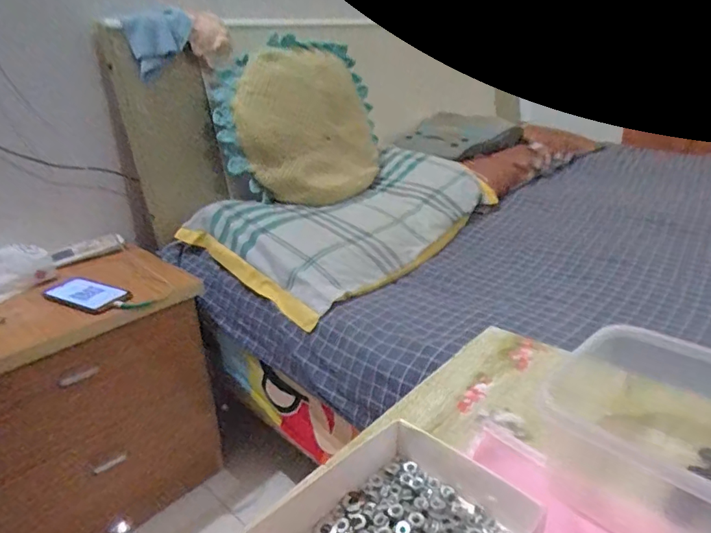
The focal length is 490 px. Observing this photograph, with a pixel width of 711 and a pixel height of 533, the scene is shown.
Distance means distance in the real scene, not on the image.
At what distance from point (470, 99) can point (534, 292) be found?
5.118 feet

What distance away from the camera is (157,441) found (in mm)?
861

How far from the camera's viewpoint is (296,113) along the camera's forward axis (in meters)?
1.205

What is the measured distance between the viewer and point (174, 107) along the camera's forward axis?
4.186ft

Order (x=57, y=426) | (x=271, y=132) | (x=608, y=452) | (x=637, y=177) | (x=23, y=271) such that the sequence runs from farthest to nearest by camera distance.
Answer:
(x=637, y=177) > (x=271, y=132) > (x=23, y=271) > (x=57, y=426) > (x=608, y=452)

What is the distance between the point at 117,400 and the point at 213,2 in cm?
152.3

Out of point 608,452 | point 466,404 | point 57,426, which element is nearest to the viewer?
point 608,452

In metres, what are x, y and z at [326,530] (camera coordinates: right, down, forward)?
(-0.021, 0.195, 0.365)

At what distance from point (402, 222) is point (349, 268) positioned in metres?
0.232

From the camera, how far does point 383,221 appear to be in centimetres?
109.8

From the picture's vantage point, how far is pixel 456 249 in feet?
3.593

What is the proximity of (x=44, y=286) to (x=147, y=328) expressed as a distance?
0.283m

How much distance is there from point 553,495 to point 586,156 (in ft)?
4.977

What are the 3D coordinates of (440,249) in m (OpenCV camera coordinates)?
(0.189, -0.038, 1.093)

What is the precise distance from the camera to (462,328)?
0.776 metres

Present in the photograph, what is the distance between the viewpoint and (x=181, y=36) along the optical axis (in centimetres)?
152.1

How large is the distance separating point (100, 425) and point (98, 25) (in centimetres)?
119.6

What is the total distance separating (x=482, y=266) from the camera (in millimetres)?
1024

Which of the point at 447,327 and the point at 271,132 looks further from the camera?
the point at 271,132

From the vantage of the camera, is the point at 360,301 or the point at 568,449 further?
the point at 360,301

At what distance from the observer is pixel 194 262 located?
101.7cm

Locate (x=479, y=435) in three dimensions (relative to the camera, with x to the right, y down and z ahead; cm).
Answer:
(11.1, 15.1, 43.9)

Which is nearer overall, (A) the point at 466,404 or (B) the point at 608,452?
(B) the point at 608,452
